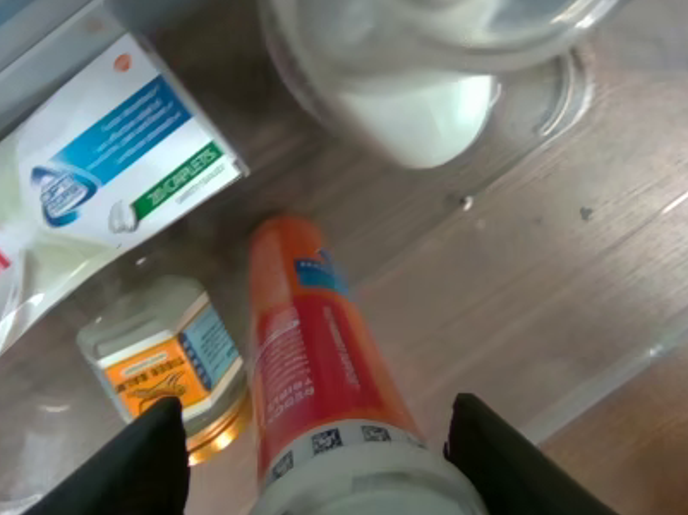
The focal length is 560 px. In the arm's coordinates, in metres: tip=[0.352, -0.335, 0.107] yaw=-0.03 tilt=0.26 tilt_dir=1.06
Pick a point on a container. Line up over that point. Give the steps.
Container: at (158, 347)
Spot straight below the gripper: (281, 250)
Gap right in the picture ≈ -0.038 m
Gap up in the picture ≈ -0.018 m
Picture right, in the arm's axes = (cos(yaw), sin(yaw)) = (cos(-0.03), sin(-0.03)) = (1.000, -0.030)
Picture up, in the arm's axes = (-sin(yaw), cos(yaw)) = (0.030, 1.000)
Move = gap right * picture right + gap up * picture up = -0.038 * (1.000, -0.030) + (-0.018) * (0.030, 1.000) = (-0.039, -0.017) m
New position = tip + move = (0.352, -0.335) + (-0.039, -0.017) = (0.313, -0.352) m
Distance to move = sqrt((-0.039)^2 + (-0.017)^2) = 0.043 m
Lined up already (within 0.02 m)? 0.043 >= 0.02, so no
